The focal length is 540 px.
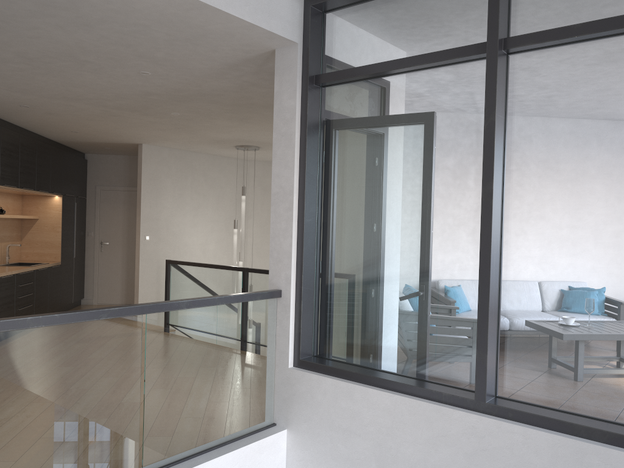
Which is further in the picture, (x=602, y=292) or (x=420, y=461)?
(x=420, y=461)

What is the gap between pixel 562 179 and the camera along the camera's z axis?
2.63 m

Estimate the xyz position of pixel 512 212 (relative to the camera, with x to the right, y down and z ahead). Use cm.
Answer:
(103, -11, 278)

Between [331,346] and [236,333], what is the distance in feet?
2.09

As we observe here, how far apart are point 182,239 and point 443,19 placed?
259 inches

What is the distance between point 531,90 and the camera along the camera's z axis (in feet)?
8.93

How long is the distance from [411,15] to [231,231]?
6928mm

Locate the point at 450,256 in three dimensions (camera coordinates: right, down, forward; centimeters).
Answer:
(76, 13, 299)

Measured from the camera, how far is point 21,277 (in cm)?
705

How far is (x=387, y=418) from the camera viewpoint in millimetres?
3040

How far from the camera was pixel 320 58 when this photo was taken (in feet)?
11.7

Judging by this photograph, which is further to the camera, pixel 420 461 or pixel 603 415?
pixel 420 461

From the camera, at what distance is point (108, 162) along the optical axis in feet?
31.8

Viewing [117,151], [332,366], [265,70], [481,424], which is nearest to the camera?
[481,424]

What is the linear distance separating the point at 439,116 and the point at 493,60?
0.43 metres

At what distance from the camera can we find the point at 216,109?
18.3ft

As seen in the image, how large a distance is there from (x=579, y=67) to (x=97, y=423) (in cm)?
287

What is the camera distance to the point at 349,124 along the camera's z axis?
11.2ft

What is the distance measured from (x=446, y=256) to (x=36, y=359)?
6.88ft

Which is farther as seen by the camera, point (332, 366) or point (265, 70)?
point (265, 70)

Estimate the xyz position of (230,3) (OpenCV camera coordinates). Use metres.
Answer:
(-0.46, -1.29, 3.02)

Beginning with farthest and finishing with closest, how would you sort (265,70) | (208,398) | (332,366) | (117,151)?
(117,151)
(265,70)
(332,366)
(208,398)

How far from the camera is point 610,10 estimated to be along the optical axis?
250 cm
